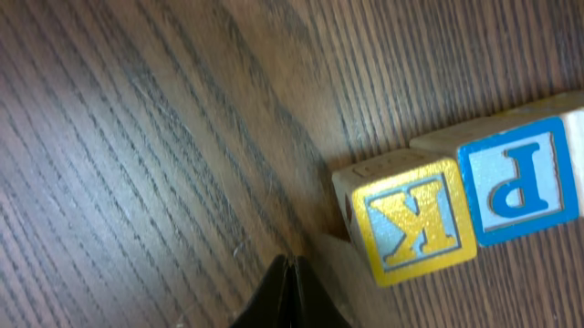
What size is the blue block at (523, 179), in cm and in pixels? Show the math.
Physical span ≈ 2.9 cm
Endpoints: (467, 195), (572, 167)
Apparent span = √((572 − 467)² + (195 − 167)²) = 109 px
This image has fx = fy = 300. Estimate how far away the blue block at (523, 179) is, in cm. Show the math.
Distance = focal length × physical span ÷ apparent span = 300 × 2.9 ÷ 109 = 8.0 cm
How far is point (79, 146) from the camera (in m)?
0.10
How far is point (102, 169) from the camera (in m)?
0.10
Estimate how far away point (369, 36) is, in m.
0.10
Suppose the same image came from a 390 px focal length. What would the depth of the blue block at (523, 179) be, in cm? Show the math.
Distance = focal length × physical span ÷ apparent span = 390 × 2.9 ÷ 109 = 10.4 cm
